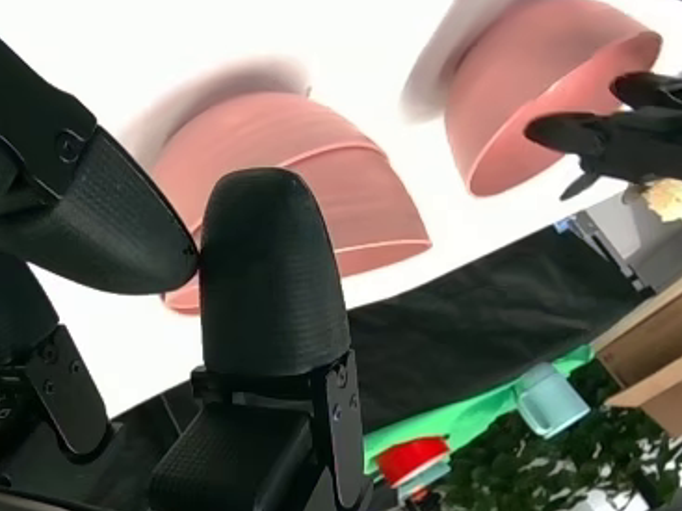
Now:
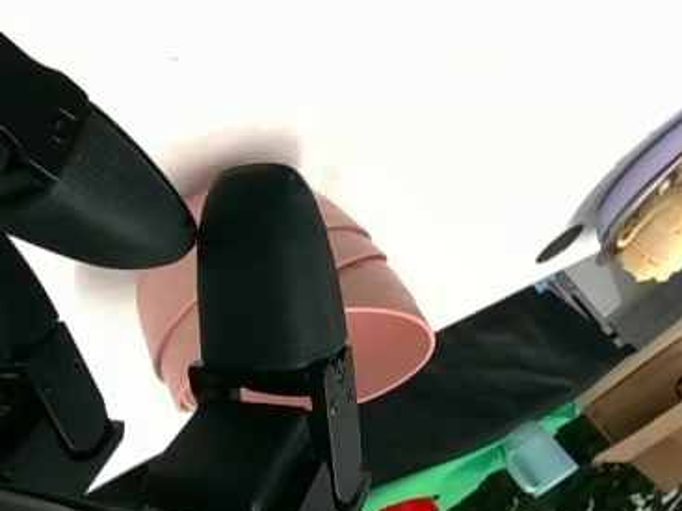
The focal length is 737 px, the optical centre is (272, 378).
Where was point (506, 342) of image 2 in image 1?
[522, 283]
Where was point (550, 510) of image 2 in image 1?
[557, 453]
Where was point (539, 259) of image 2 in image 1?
[563, 197]
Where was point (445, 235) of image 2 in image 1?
hidden
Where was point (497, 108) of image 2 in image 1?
hidden
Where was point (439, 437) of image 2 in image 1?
[451, 377]
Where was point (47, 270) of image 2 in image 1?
hidden
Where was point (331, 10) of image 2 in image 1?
out of view
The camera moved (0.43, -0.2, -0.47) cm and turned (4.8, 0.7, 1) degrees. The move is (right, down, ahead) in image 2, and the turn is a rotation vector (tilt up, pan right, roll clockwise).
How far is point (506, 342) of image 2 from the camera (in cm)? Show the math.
Same point in image 1: (522, 283)
Lens distortion: small
Corrected for the turn = (522, 283) rotated by (-4.8, -0.7, -1) degrees = (509, 341)
Parallax in x = 509 - 506 = 3 px, too small to triangulate
Depth ≈ 104.1 cm
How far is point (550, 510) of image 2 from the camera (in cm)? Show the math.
Same point in image 1: (557, 453)
Lens distortion: small
Corrected for the turn = (557, 453) rotated by (-4.8, -0.7, -1) degrees = (552, 511)
Parallax in x = 552 - 550 = 2 px, too small to triangulate
Depth ≈ 372.3 cm
